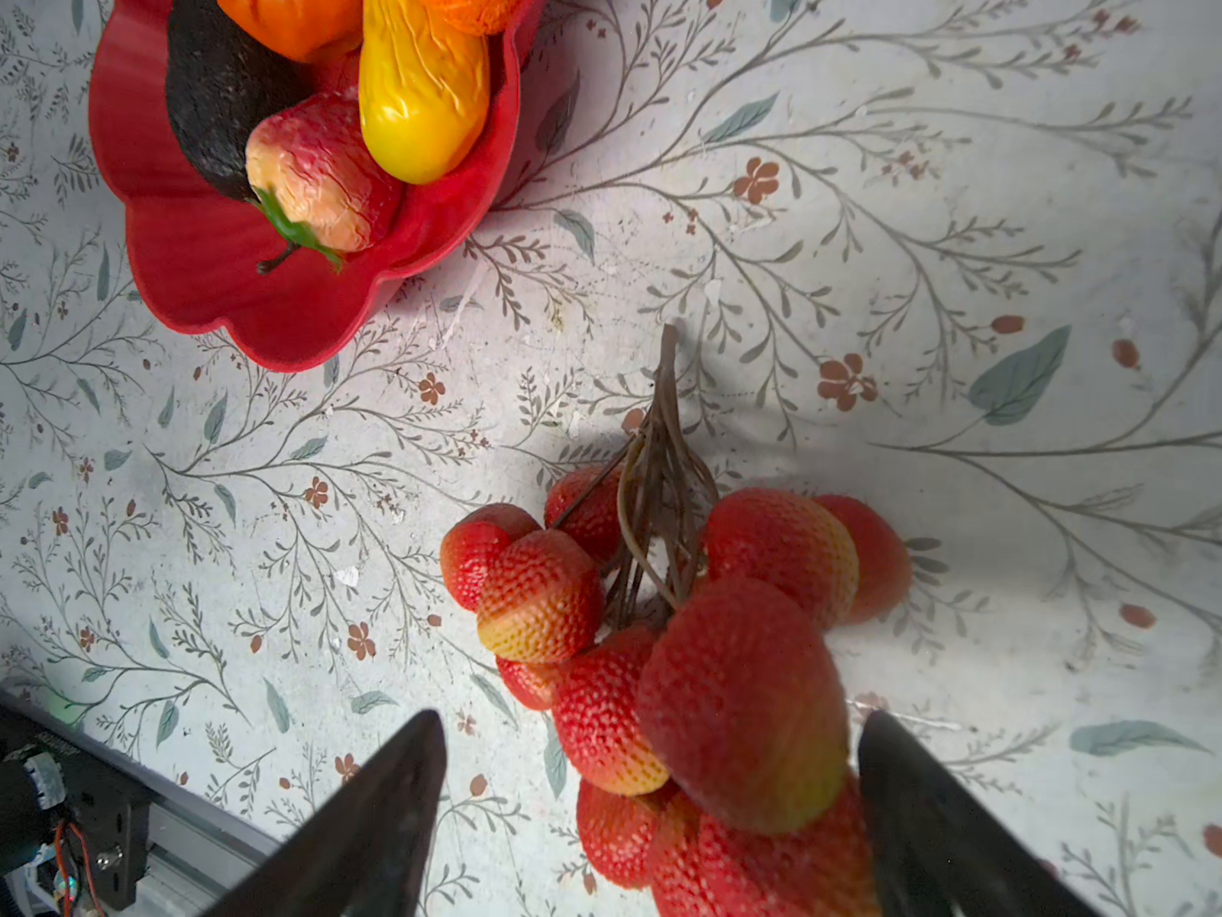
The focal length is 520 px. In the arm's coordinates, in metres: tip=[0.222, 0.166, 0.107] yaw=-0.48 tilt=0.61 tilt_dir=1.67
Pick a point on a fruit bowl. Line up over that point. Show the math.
Fruit bowl: at (198, 240)
Spot straight below the gripper: (649, 741)
Gap right in the picture ≈ -0.252 m
Gap up in the picture ≈ 0.149 m
Picture right, in the arm's axes = (cos(yaw), sin(yaw)) = (cos(-0.48), sin(-0.48)) = (0.887, -0.462)
Picture up, in the arm's axes = (-sin(yaw), cos(yaw)) = (0.462, 0.887)
Move = gap right × picture right + gap up × picture up = -0.252 × (0.887, -0.462) + 0.149 × (0.462, 0.887) = (-0.155, 0.249) m
New position = tip + move = (0.222, 0.166) + (-0.155, 0.249) = (0.067, 0.415) m
Distance to move = √((-0.155)² + 0.249²) = 0.293 m
Lined up before the move (within 0.02 m)? 0.293 ≥ 0.02, so no
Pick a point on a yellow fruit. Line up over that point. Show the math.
Yellow fruit: at (422, 65)
Spot straight below the gripper: (649, 741)
Gap right in the picture ≈ -0.110 m
Gap up in the picture ≈ 0.187 m
Picture right, in the arm's axes = (cos(yaw), sin(yaw)) = (cos(-0.48), sin(-0.48)) = (0.887, -0.462)
Picture up, in the arm's axes = (-sin(yaw), cos(yaw)) = (0.462, 0.887)
Move = gap right × picture right + gap up × picture up = -0.110 × (0.887, -0.462) + 0.187 × (0.462, 0.887) = (-0.011, 0.217) m
New position = tip + move = (0.222, 0.166) + (-0.011, 0.217) = (0.211, 0.383) m
Distance to move = √((-0.011)² + 0.217²) = 0.217 m
Lined up before the move (within 0.02 m)? 0.217 ≥ 0.02, so no
